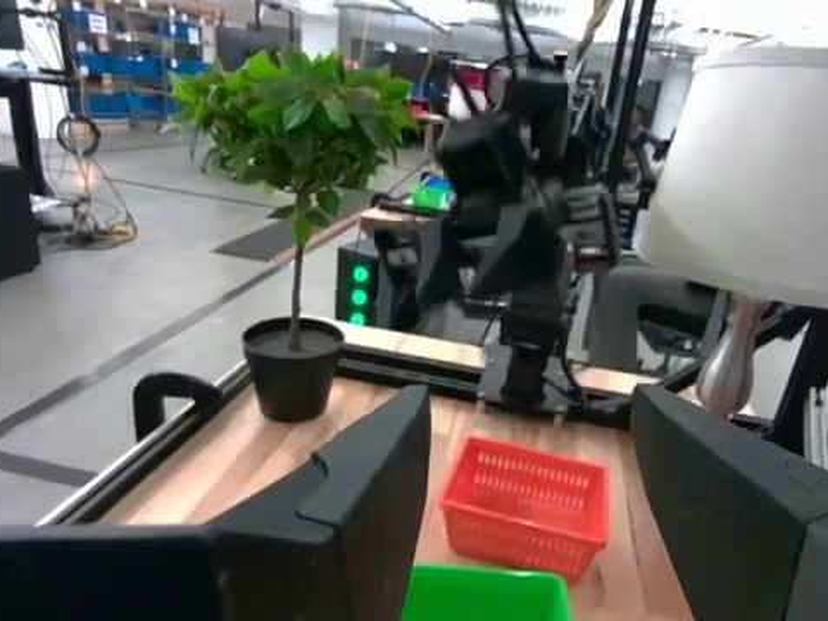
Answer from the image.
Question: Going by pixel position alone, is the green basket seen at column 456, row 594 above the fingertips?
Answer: no

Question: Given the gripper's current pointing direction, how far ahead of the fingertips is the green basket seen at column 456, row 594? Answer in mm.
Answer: about 220 mm

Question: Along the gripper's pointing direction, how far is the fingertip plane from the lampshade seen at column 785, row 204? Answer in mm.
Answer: about 376 mm

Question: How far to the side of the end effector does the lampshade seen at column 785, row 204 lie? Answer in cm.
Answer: 23.9 cm to the right

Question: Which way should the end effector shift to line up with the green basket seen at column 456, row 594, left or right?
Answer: left

